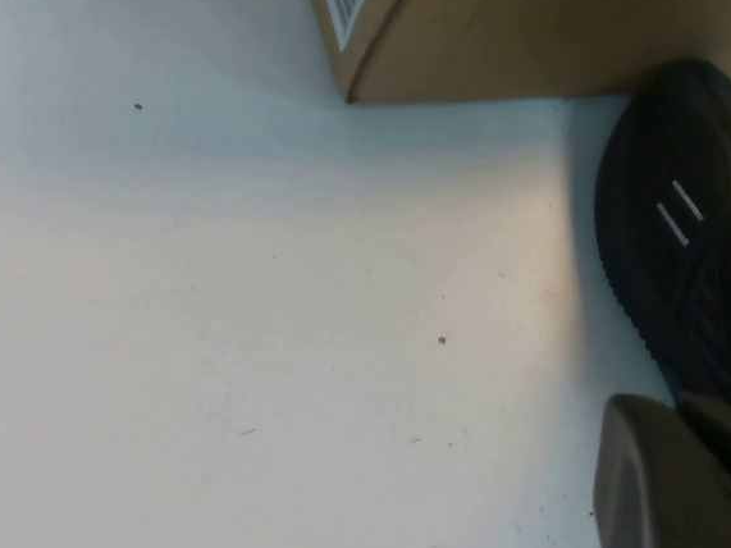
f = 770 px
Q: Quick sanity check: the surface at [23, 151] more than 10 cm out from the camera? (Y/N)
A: Y
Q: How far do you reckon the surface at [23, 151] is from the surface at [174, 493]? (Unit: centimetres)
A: 15.6 cm
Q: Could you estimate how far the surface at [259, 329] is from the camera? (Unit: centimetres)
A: 32.9 cm
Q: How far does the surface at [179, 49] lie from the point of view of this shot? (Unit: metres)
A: 0.370 m
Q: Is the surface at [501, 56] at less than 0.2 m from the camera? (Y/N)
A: N
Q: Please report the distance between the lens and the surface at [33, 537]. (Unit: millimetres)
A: 273 mm
